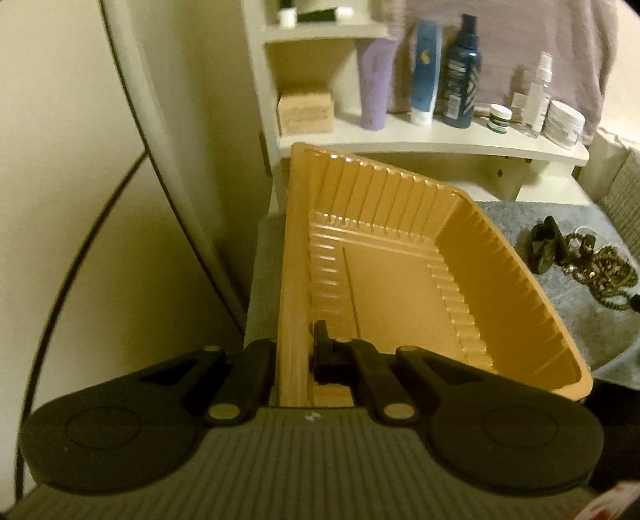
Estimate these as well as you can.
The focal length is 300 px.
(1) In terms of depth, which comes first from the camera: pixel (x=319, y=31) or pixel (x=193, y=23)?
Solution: pixel (x=319, y=31)
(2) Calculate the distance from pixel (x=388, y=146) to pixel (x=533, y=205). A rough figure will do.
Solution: 256 mm
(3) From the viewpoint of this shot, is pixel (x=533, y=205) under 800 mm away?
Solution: yes
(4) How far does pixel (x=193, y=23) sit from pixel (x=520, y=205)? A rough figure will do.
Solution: 497 mm
